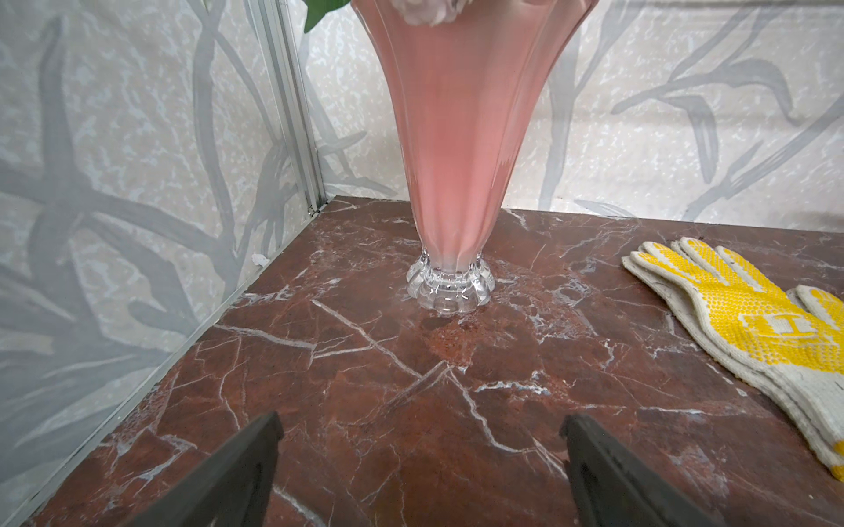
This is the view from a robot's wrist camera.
(1) Checking alignment with the glove at [772, 335]: does the arm go left or right? Answer in JSON.
Solution: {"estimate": "right"}
(2) Is the glove at [772, 335] still farther away than 6 cm along the line the tool tip is pointing? Answer in JSON.
Solution: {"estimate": true}
